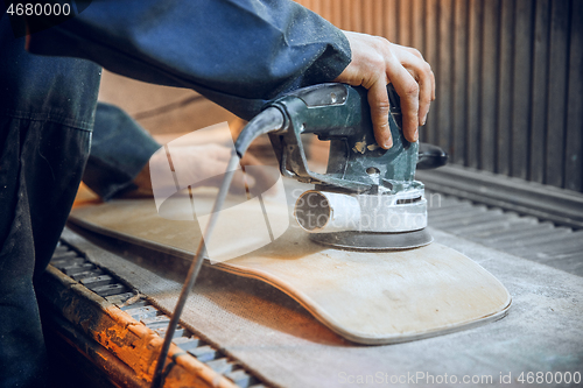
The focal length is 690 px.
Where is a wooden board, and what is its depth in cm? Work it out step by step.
Location: (332, 276)
Edges: (70, 217), (504, 315)
Size in pixels = √((504 − 70)² + (315 − 217)²) = 445 px
Real size ≈ 52.0 cm
Distance = focal length × real size / size in pixels = 690 × 52.0 / 445 = 80.6 cm
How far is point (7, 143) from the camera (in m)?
0.857
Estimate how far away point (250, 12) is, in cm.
73.9
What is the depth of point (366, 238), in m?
0.872
